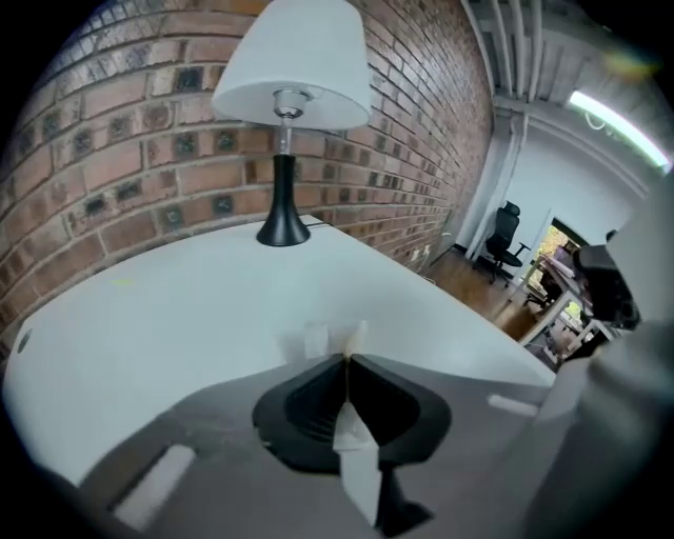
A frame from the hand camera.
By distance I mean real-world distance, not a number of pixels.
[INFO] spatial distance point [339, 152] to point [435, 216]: 105 centimetres.
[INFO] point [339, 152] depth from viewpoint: 35 centimetres.
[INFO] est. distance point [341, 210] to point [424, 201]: 66 centimetres.
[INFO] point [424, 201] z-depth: 84 centimetres.
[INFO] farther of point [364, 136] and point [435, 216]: Point [435, 216].
